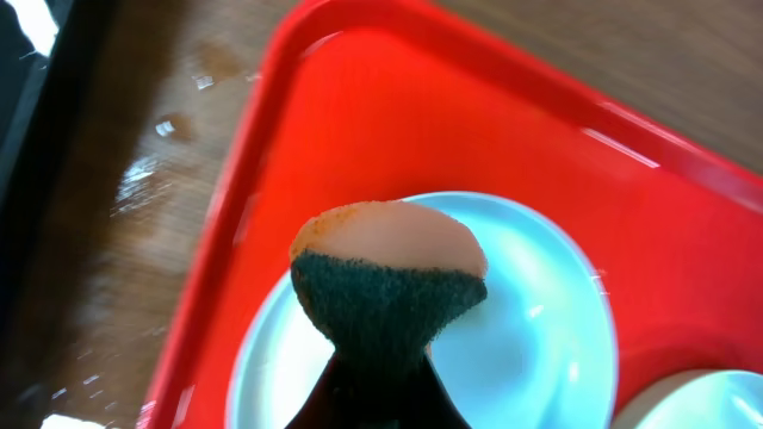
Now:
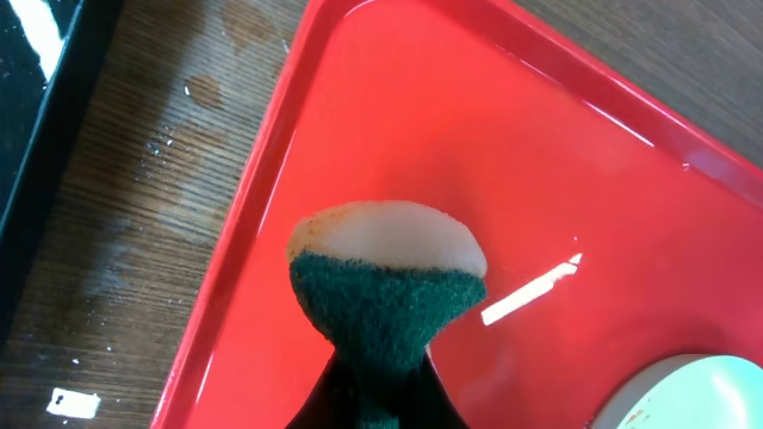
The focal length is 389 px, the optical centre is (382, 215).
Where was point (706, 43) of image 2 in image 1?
[684, 50]
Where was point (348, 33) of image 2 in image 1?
[316, 64]
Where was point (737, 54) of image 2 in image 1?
[718, 58]
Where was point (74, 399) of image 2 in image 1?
out of view
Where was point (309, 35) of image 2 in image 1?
[274, 68]
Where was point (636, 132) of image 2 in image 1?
[618, 142]
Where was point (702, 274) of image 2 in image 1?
[706, 283]
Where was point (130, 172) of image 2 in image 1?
[111, 206]
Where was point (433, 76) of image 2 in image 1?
[403, 99]
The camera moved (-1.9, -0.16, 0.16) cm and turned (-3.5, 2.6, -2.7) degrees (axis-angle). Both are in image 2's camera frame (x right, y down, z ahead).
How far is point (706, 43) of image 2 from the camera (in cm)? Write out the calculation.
In image 1: (684, 50)
Lens distortion: small
Corrected for the turn = (684, 50) rotated by (3.5, -2.6, 2.7) degrees = (672, 42)
Parallax in x = 672 - 706 = -34 px
Pixels from centre = 672 - 382 = 290 px
Depth = (focal length × move right - pixels from centre × move ahead) / parallax = (389 × (-1.9) - 290 × 0.16) / (-34) = (-739.1 - 46.4) / (-34) = -785.5 / (-34) = 23.1 cm
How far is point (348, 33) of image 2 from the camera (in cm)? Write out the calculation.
In image 1: (316, 64)
Lens distortion: small
Corrected for the turn = (316, 64) rotated by (3.5, -2.6, 2.7) degrees = (304, 31)
Parallax in x = 304 - 348 = -44 px
Pixels from centre = 304 - 382 = -78 px
Depth = (focal length × move right - pixels from centre × move ahead) / parallax = (389 × (-1.9) - (-78) × 0.16) / (-44) = (-739.1 - (-12.48)) / (-44) = -726.62 / (-44) = 16.5 cm
